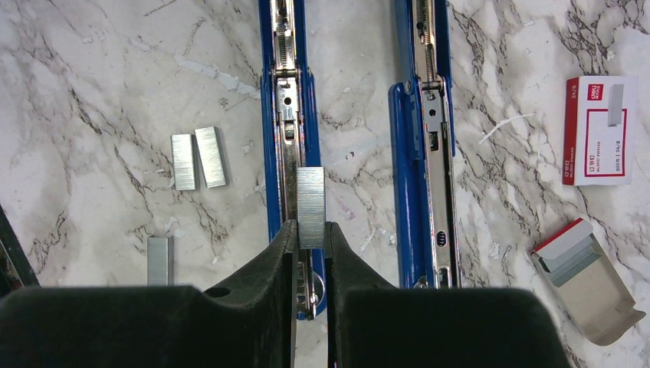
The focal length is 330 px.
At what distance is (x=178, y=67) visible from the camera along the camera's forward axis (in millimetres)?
197

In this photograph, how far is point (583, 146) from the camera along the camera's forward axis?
207 mm

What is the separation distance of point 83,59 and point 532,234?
302 millimetres

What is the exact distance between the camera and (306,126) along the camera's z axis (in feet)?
0.604

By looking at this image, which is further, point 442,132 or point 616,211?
point 616,211

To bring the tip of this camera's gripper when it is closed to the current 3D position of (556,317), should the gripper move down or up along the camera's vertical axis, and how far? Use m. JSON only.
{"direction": "down", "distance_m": 0.072}

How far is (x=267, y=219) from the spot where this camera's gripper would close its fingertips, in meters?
0.066

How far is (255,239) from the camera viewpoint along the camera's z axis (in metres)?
0.209

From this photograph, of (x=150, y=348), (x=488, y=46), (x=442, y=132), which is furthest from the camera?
(x=488, y=46)

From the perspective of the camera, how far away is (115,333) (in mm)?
31

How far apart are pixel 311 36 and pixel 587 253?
0.225 metres

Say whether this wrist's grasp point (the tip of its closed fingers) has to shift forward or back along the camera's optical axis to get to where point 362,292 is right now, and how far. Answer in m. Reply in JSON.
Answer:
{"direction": "back", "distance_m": 0.116}

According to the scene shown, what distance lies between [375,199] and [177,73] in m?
0.143

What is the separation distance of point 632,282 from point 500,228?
4.18 inches

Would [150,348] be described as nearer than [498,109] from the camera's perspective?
Yes

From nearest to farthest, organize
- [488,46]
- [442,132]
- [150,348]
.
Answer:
[150,348] < [442,132] < [488,46]

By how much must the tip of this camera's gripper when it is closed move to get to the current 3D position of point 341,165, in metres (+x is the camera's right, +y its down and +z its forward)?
(0.014, -0.031, 0.059)

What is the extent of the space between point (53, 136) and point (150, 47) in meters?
0.078

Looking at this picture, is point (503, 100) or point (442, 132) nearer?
point (442, 132)

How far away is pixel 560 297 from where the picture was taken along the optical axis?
22.4 cm

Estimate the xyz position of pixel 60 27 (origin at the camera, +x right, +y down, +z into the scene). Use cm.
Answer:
(-15.5, -9.2, 19.1)

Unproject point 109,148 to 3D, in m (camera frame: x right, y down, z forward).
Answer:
(-0.131, -0.023, 0.198)

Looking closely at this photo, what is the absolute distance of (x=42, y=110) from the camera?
0.194 m

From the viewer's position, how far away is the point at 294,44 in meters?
0.175

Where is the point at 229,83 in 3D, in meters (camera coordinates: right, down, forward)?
(-0.059, -0.061, 0.200)

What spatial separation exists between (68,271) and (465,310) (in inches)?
9.69

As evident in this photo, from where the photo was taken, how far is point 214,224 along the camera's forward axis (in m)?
0.206
